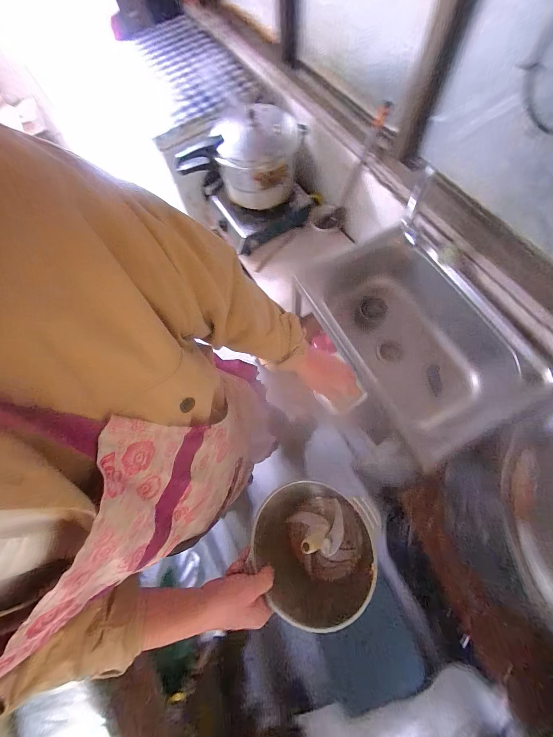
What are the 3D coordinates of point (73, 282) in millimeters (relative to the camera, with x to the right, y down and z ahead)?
(-116, -49, 161)

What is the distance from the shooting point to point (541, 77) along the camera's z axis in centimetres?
56.1

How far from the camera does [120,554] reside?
0.226 meters

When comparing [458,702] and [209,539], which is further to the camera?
[209,539]

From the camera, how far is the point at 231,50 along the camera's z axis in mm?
1214

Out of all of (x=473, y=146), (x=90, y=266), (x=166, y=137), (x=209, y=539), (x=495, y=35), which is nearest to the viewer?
(x=90, y=266)

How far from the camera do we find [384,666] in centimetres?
88.4

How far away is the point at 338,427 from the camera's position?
1.284m

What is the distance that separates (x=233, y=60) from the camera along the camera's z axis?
1.190 meters

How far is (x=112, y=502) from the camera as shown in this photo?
202mm

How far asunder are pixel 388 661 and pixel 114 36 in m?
2.850

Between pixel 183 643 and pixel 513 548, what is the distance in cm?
110.8

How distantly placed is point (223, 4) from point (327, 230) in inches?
43.20

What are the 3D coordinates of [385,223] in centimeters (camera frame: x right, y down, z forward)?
(40.1, -53.3, 103.7)

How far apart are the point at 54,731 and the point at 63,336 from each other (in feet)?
2.614

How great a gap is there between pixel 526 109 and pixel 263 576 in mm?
1047

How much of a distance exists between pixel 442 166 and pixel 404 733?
1.540m

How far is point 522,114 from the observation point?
61.8 cm

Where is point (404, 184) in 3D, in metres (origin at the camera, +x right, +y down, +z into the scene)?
(0.413, -0.595, 0.909)

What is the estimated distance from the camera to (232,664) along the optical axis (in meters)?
1.068

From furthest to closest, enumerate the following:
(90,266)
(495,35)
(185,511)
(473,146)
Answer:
(473,146), (495,35), (185,511), (90,266)

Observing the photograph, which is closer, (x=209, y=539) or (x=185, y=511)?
(x=185, y=511)
